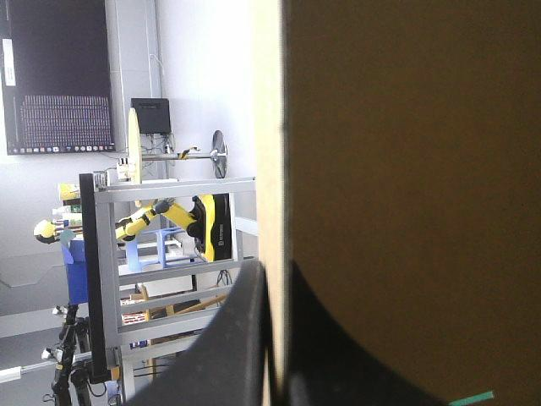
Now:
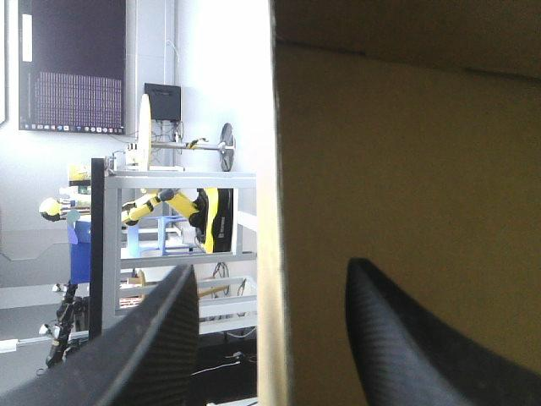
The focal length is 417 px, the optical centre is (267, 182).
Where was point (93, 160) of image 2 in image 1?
[81, 175]
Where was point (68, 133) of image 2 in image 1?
[58, 154]
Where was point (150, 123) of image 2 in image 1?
[138, 136]
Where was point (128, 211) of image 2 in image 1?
[124, 227]
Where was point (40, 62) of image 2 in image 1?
[23, 85]
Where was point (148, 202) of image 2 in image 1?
[143, 216]
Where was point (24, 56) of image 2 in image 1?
[8, 80]
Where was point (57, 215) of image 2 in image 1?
[52, 236]
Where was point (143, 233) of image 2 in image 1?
[142, 247]
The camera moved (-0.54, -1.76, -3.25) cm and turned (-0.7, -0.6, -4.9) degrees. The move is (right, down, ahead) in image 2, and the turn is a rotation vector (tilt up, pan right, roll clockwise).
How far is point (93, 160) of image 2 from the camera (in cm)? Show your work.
In image 1: (81, 175)
Lens distortion: small
Without the rotation = (81, 175) rotated by (0.7, 0.6, 4.9) degrees = (88, 154)
Shift in y = 154 - 160 = -6 px, too small to triangulate
Depth: about 160.5 cm
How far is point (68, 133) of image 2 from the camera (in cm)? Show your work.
In image 1: (58, 154)
Lens distortion: small
Without the rotation = (58, 154) rotated by (0.7, 0.6, 4.9) degrees = (67, 132)
Shift in x = 67 - 68 = -1 px, too small to triangulate
Depth: about 509.0 cm
